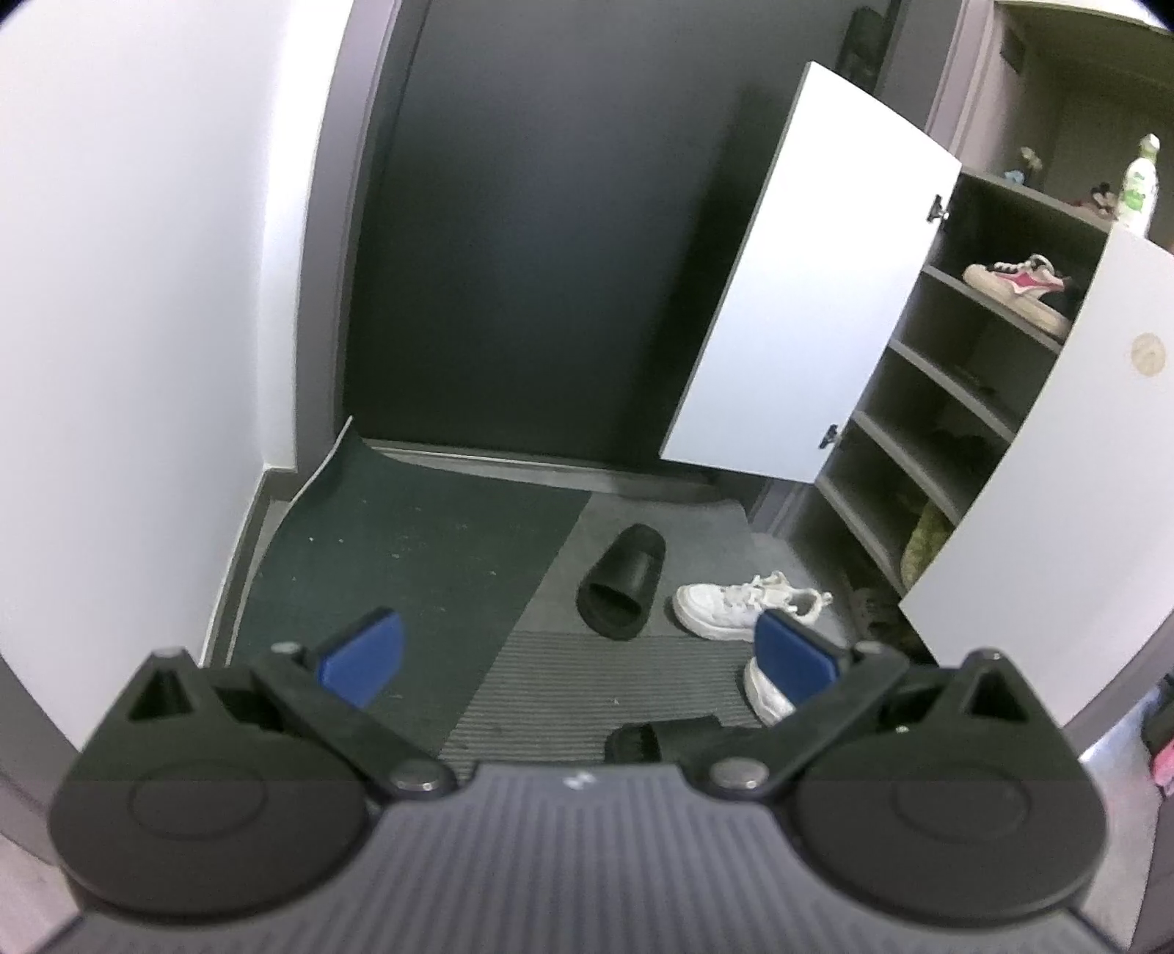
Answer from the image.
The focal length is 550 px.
Suppose the wrist-camera picture is spun 180 degrees. Of the black slide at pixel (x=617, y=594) or the pink-and-white sneaker at pixel (x=1029, y=286), which ends up closer to the image's top? Answer: The black slide.
If the wrist camera were aimed at the pink-and-white sneaker at pixel (x=1029, y=286), which way should it pan to aim at the black slide, right or left? Answer: Left.
Sweeping the pink-and-white sneaker at pixel (x=1029, y=286) closer to the black slide: fingers go on which side of the pink-and-white sneaker at pixel (x=1029, y=286), right or left, in the camera view? Answer: Right.
